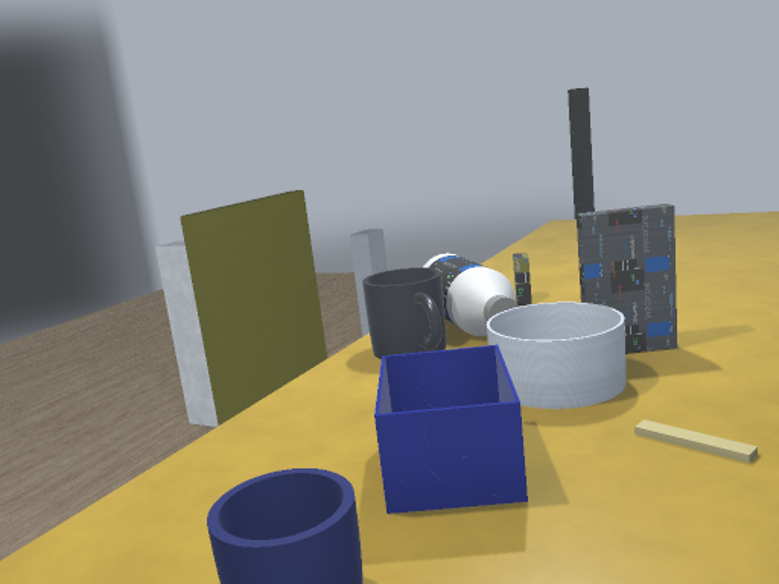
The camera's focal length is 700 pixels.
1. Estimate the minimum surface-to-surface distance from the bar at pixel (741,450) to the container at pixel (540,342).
4.8 cm
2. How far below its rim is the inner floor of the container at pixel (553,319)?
4.5 cm
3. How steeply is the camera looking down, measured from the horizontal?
13°
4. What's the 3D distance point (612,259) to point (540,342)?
12.8 cm
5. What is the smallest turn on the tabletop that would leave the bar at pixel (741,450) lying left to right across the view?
47°
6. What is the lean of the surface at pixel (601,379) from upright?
1°
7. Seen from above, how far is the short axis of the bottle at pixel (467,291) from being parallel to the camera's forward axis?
75°
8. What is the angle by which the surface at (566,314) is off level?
90°
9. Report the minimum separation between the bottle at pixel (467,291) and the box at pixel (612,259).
6.0 cm
